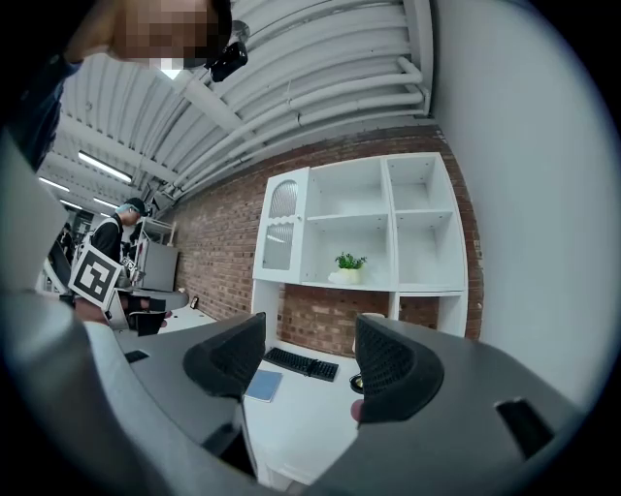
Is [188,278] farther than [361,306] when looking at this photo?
Yes

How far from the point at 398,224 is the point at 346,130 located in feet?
3.447

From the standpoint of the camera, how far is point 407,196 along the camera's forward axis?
76.6cm

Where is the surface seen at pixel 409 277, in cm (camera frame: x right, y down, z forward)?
(53.3, 17.5, 67.8)

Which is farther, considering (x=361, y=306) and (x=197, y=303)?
(x=197, y=303)

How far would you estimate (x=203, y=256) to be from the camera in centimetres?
163.3

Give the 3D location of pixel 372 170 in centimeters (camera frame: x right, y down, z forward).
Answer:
(34.7, -41.3, 72.4)

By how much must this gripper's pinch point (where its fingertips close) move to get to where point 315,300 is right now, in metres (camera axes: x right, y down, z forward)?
(0.050, 0.316, 0.817)

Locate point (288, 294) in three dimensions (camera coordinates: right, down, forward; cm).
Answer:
(-14.7, 36.3, 101.6)

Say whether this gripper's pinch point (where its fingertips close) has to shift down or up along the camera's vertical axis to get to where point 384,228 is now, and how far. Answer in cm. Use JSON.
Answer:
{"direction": "up", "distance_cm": 14.1}

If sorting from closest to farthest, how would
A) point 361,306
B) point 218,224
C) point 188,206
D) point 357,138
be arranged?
point 361,306, point 357,138, point 218,224, point 188,206

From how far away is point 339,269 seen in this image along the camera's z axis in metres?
0.767

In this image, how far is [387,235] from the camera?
61.7 cm

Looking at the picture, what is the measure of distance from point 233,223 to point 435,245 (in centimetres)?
173.1

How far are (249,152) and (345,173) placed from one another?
1277 millimetres

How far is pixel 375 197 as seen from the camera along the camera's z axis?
84.1 centimetres

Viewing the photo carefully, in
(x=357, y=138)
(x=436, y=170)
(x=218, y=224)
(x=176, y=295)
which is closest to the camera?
(x=176, y=295)

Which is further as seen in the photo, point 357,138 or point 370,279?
point 357,138

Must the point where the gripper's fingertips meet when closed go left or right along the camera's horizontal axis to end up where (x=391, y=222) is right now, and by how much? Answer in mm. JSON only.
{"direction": "right", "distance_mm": 349}

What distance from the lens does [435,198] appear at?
0.615 m

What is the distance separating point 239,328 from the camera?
6.8 cm

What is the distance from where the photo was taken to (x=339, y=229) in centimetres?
82.0

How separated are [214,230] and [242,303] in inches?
39.73

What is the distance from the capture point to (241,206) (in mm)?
1486

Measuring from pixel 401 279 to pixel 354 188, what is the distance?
625mm

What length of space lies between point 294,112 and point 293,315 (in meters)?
1.633

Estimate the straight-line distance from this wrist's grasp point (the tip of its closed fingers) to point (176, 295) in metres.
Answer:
0.233
